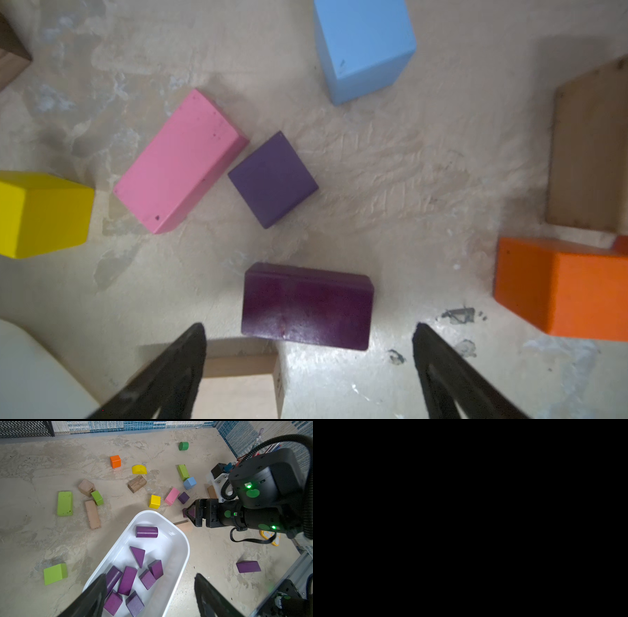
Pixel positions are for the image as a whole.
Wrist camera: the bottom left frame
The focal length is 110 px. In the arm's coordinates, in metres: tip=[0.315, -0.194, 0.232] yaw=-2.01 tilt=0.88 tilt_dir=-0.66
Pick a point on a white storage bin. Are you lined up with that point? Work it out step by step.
White storage bin: pixel (184, 543)
Spot straight below the gripper: (131, 568)
Error right in the picture ≈ 0.129 m
Error up in the picture ≈ 0.056 m
Picture right, in the arm's axes = (cos(yaw), sin(yaw)) = (cos(-2.01), sin(-2.01)) = (-0.425, -0.905)
Picture up, in the arm's axes = (-sin(yaw), cos(yaw)) = (0.905, -0.425)
Move = error right × picture right + error up × picture up = 0.129 × (-0.425, -0.905) + 0.056 × (0.905, -0.425) = (-0.004, -0.141) m
New position = tip + move = (0.315, -0.194) + (-0.004, -0.141) = (0.311, -0.335) m
Length of the move = √((-0.004)² + (-0.141)²) = 0.141 m
Lined up (within 0.02 m)? 0.141 ≥ 0.02, so no
